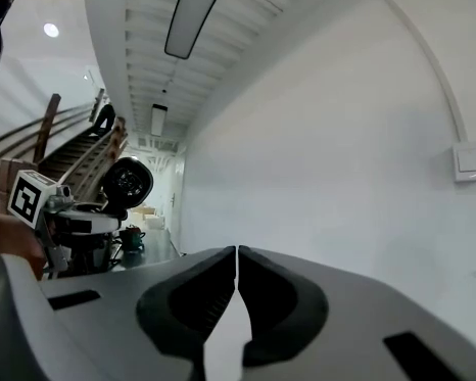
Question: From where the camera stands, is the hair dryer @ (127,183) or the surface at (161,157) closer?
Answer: hair dryer @ (127,183)

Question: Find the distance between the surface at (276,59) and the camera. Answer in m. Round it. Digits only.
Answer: 0.76

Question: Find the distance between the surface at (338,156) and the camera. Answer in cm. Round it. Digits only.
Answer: 50

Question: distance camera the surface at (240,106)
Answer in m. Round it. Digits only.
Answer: 1.14

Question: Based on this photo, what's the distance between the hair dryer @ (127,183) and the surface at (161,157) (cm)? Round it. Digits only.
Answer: 516

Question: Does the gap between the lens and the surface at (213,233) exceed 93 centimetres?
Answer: Yes

